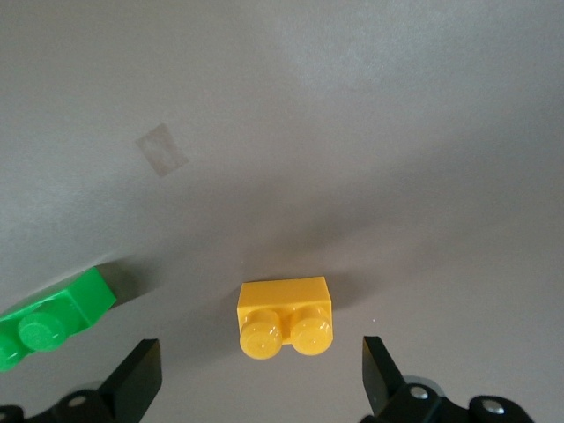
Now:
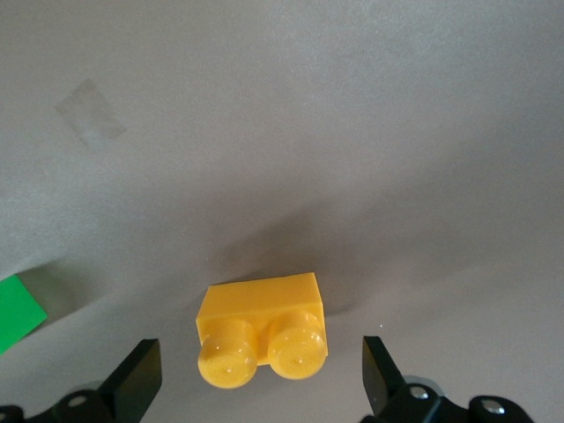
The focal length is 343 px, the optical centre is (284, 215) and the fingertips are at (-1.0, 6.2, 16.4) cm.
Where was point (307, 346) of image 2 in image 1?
[320, 331]
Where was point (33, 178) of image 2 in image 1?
[114, 194]
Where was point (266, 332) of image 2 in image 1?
[289, 320]
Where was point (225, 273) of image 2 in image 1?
[255, 273]
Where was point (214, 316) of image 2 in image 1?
[249, 306]
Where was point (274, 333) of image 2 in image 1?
[295, 321]
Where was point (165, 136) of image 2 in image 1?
[215, 163]
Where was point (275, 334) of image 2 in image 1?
[296, 322]
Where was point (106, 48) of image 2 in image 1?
[175, 101]
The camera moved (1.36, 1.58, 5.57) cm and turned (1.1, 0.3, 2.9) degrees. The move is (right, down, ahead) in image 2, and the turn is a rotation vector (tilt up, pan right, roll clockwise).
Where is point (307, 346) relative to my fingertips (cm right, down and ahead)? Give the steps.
Match in image 1: (320, 331)
Lens distortion: small
Without the rotation = (320, 331) rotated by (-1.1, -0.3, -2.9) degrees = (324, 336)
Shift in x = 324 − 307 = 17 px
Pixels from centre = 324 − 284 = 40 px
Depth = (focal length × move right − pixels from centre × move ahead) ÷ shift = (343 × 1.36 − 40 × 5.57) ÷ 17 = (466.48 − 222.8) ÷ 17 = 243.68 ÷ 17 = 14.3 cm
Right of the camera = (x − centre x) × depth ÷ focal length = (307 − 284) × 14.3 ÷ 343 = 1.0 cm
Down from the camera = (y − centre y) × depth ÷ focal length = (346 − 215) × 14.3 ÷ 343 = 5.5 cm
Offset = (right, down, depth) − fingertips = (1.0, 5.5, 14.3) − (-1.0, 6.2, 16.4) = (2.0, -0.7, -2.1) cm
Is that point where the fingertips would close? maybe
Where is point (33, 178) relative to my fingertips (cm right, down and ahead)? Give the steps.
Match in image 1: (114, 194)
Lens distortion: small
Without the rotation = (114, 194) rotated by (-1.1, -0.3, -2.9) degrees = (111, 209)
Shift in x = 111 − 33 = 78 px
Pixels from centre = 111 − 284 = -173 px
Depth = (focal length × move right − pixels from centre × move ahead) ÷ shift = (343 × 1.36 − (-173) × 5.57) ÷ 78 = (466.48 − (-963.61)) ÷ 78 = 1430.09 ÷ 78 = 18.3 cm
Right of the camera ≈ -13.6 cm
Down from the camera ≈ -2.0 cm
Offset = (right, down, depth) − fingertips = (-13.6, -2.0, 18.3) − (-1.0, 6.2, 16.4) = (-12.6, -8.2, 1.9) cm
Is that point where the fingertips would close? no
